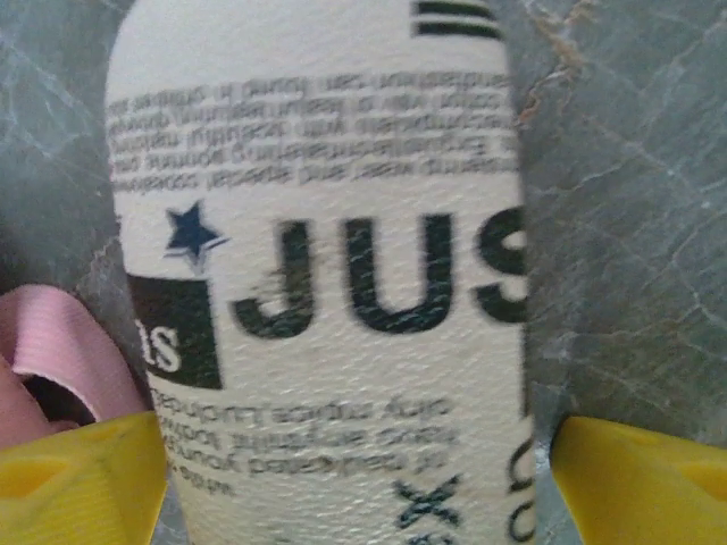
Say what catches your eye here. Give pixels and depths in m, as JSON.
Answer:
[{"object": "pink strap", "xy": [63, 341], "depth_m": 0.106}]

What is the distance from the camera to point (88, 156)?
10.6 cm

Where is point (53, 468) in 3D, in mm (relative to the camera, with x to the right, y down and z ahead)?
(-51, 32, 71)

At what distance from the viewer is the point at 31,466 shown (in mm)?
71

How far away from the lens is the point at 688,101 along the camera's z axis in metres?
0.069

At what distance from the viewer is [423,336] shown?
59mm

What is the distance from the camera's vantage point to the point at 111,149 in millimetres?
66

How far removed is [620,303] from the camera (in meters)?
0.080

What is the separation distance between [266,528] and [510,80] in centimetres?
8.3

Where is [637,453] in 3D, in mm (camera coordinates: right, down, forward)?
(44, 30, 72)

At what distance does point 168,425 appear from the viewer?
0.071 m

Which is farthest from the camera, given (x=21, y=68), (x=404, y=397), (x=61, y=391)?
(x=61, y=391)

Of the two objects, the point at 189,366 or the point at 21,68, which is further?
the point at 21,68

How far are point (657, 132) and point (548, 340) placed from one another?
0.040 m

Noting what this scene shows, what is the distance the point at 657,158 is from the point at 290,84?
6.0 centimetres

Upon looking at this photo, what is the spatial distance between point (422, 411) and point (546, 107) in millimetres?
54

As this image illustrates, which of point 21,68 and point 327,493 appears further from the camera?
point 21,68

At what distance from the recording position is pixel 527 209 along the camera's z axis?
0.264 feet
